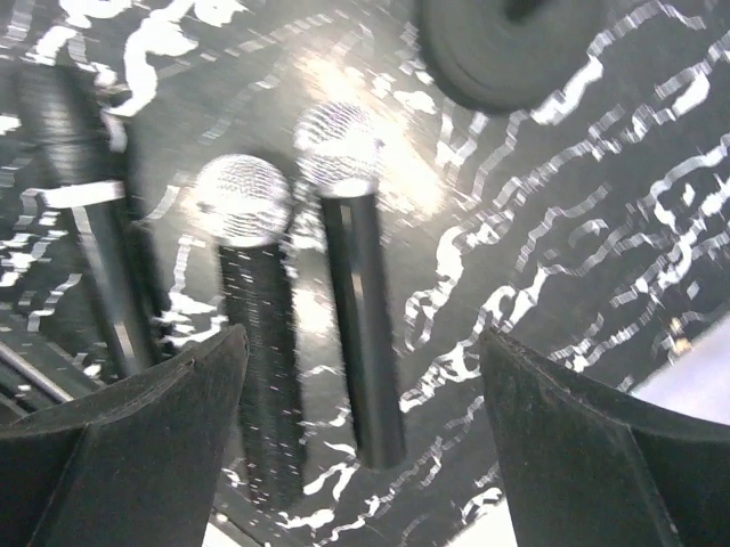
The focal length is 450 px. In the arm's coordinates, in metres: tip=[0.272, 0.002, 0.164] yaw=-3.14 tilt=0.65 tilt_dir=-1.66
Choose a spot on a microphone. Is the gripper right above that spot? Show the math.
Microphone: pixel (338, 143)
Going straight down, the gripper lands at: (348, 267)
Error right in the image ≈ -0.006 m
Error up in the image ≈ 0.070 m
Image right, in the arm's axes = (cos(yaw), sin(yaw)) = (cos(-3.14), sin(-3.14)) = (-1.000, -0.002)
Image up, in the arm's axes = (-sin(yaw), cos(yaw)) = (0.002, -1.000)
Move = error right * image right + error up * image up = -0.006 * (-1.000, -0.002) + 0.070 * (0.002, -1.000) = (0.006, -0.070) m
Target = tip + move = (0.272, 0.002) + (0.006, -0.070) = (0.278, -0.068) m
Length of the move = sqrt(0.006^2 + (-0.070)^2) = 0.070 m
Lined up (within 0.02 m)? 0.070 >= 0.02, so no
